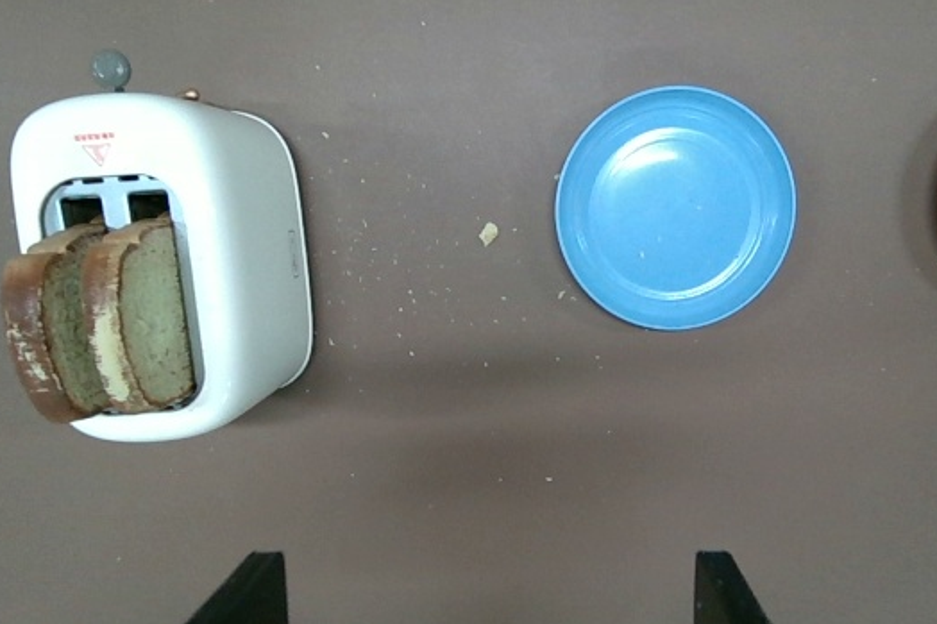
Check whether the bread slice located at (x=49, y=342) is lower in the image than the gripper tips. no
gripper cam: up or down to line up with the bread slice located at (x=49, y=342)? up
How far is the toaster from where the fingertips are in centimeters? approximately 38.3cm
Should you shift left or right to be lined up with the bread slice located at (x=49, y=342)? left
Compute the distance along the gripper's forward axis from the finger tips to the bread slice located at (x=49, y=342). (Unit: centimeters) approximately 20.5cm
